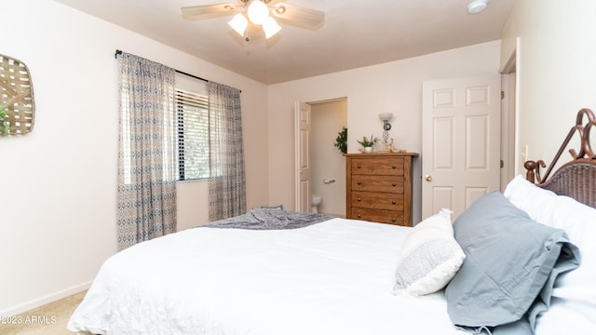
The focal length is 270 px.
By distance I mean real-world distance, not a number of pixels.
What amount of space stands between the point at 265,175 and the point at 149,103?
2.37 meters

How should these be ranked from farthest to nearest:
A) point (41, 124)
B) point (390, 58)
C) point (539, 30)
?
point (390, 58) > point (41, 124) > point (539, 30)

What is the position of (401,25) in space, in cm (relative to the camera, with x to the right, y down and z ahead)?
(105, -143, 275)

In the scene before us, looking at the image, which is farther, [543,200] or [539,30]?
[539,30]

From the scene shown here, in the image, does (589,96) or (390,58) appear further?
(390,58)

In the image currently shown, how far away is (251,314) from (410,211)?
272 cm

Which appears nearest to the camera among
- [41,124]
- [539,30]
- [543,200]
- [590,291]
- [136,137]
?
[590,291]

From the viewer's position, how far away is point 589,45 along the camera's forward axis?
1.18m

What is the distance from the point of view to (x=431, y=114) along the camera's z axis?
3.27 metres

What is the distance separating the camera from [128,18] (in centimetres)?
256

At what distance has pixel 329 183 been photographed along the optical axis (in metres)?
5.50

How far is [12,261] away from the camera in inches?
81.4

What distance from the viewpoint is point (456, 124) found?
10.3ft

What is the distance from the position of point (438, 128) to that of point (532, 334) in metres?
2.87

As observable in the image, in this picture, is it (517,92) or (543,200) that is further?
(517,92)

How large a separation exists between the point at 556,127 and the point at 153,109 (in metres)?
3.31

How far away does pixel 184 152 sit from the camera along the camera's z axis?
3385mm

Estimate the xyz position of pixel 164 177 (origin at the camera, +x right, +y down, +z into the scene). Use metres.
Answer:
(-1.49, 0.11, 3.04)

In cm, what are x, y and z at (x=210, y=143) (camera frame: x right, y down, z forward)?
(-117, -32, 366)

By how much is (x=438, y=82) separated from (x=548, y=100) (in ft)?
5.54

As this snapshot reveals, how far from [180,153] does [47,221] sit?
1394 mm

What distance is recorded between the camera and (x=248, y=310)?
36.5 inches

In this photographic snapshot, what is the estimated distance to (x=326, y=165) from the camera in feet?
18.1
